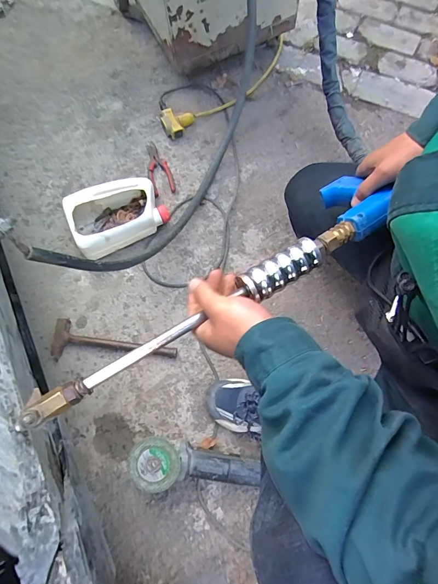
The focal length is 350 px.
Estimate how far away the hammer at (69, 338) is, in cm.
81.0
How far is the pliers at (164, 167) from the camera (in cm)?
95.9
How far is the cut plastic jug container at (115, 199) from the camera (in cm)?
88.1
